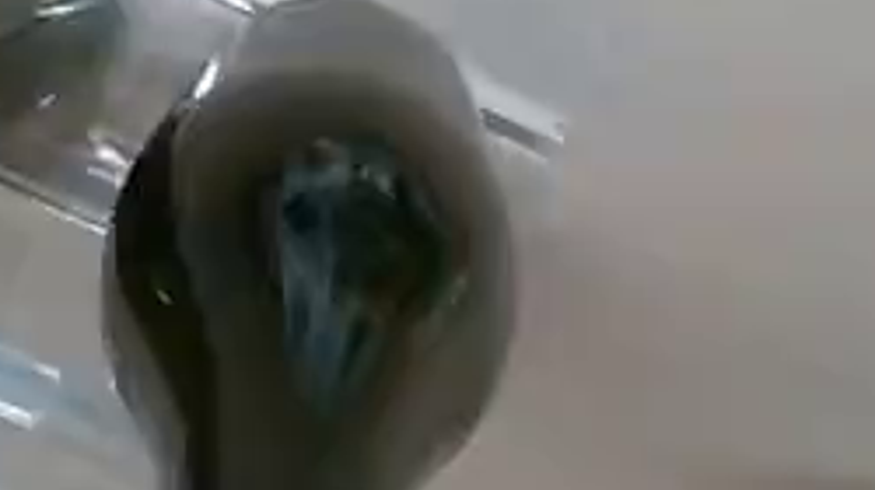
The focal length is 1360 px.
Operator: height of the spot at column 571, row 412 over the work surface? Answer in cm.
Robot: 0.0 centimetres
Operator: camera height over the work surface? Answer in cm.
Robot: 52.4 centimetres
